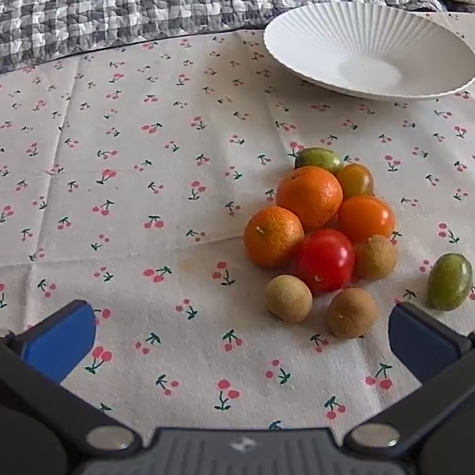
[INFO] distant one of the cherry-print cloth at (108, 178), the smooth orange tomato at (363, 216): cherry-print cloth
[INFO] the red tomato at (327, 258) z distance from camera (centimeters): 25.4
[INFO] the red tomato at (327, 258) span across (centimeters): 3.5
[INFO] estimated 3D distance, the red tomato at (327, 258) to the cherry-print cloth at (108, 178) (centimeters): 19.3
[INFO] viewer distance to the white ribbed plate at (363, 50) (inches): 18.5
